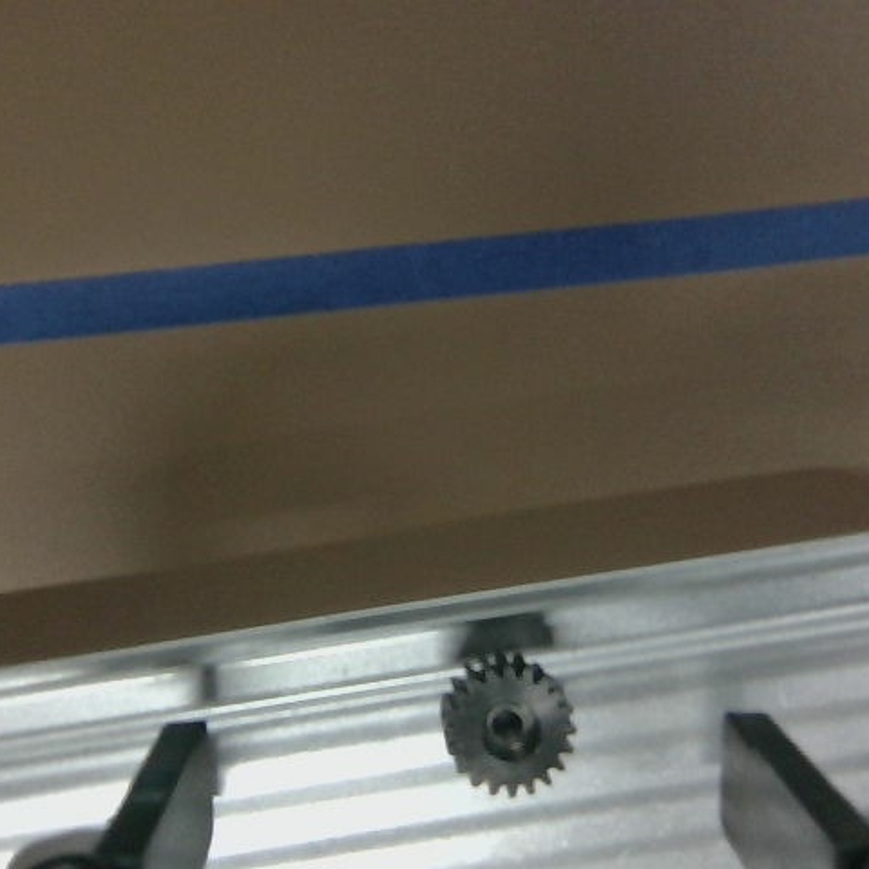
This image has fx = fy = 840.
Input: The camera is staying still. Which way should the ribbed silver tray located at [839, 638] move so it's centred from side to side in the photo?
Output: left
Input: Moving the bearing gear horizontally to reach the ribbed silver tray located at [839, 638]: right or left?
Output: right
